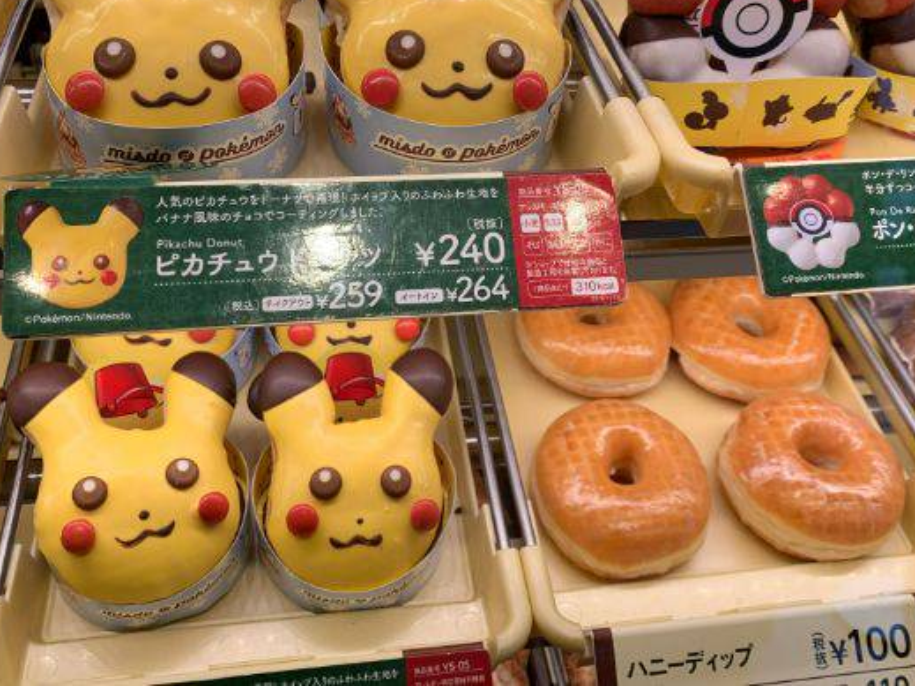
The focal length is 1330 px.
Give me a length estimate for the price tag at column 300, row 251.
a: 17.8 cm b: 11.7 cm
a

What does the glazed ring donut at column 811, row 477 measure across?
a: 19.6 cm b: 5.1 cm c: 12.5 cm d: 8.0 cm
d

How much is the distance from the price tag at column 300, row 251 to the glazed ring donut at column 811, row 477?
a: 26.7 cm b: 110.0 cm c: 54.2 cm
a

